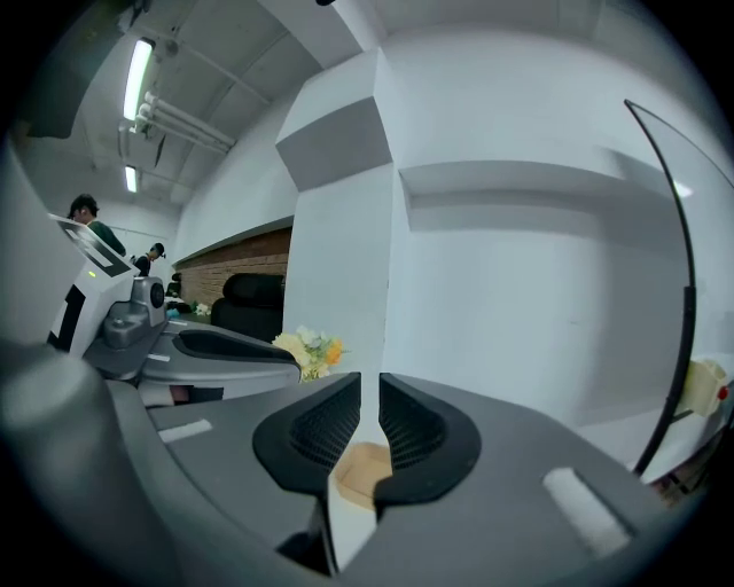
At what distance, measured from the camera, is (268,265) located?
0.97 metres

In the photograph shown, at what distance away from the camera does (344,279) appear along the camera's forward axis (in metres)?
0.49

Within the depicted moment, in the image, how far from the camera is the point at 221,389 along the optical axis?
0.07m

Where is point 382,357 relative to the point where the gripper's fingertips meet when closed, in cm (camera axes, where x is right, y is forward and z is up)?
(4.1, 31.3, -11.9)

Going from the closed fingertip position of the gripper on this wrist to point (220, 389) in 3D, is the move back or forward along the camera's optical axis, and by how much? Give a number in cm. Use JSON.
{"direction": "back", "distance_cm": 4.1}

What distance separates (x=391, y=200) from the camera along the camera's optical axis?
17.42 inches

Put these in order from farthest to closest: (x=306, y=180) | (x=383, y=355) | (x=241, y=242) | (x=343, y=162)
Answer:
(x=241, y=242) → (x=306, y=180) → (x=343, y=162) → (x=383, y=355)

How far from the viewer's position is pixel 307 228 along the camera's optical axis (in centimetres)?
57.3

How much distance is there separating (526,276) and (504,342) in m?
0.22

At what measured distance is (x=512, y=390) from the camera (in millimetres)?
420

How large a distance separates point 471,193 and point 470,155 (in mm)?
161

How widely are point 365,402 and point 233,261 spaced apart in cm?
146.0

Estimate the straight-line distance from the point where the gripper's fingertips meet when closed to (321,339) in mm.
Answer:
277

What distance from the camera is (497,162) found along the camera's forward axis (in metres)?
0.35

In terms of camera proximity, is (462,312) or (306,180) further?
(306,180)

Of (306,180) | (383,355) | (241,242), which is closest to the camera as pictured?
(383,355)

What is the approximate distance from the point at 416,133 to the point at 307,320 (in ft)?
2.33

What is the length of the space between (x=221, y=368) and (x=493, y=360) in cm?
64.2

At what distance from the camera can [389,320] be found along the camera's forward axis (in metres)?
0.44

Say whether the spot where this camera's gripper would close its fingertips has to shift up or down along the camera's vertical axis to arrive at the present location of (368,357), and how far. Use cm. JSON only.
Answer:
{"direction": "down", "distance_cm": 12.5}

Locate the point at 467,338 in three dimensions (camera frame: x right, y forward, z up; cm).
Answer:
(31.6, 50.4, -16.1)

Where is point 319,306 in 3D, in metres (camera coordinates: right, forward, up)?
(-0.152, 0.518, -0.055)

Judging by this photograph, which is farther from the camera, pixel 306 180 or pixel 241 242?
pixel 241 242

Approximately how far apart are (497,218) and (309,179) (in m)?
0.68

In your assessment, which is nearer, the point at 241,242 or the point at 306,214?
the point at 306,214

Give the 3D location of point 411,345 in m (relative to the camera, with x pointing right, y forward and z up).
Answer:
(0.147, 0.581, -0.199)

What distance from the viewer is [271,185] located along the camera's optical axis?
83.1 centimetres
